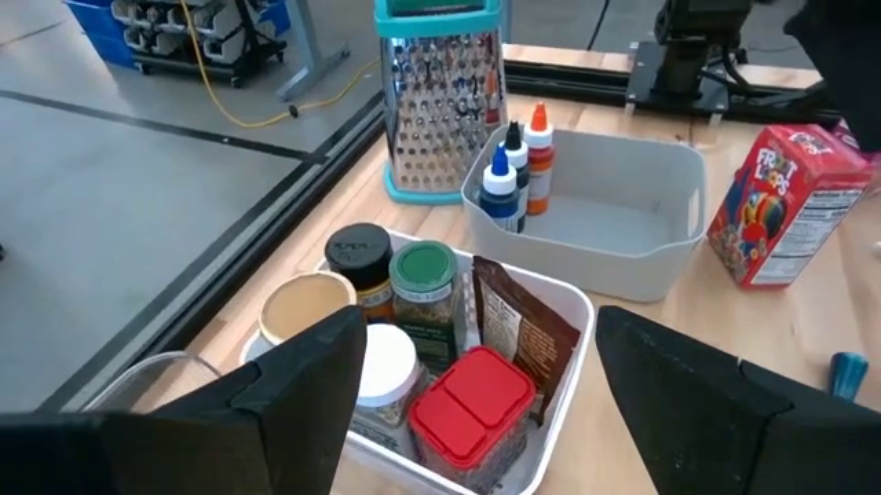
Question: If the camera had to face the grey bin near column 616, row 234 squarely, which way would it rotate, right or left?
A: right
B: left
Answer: A: right

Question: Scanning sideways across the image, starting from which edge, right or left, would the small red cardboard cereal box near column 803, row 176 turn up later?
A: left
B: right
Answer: A: left

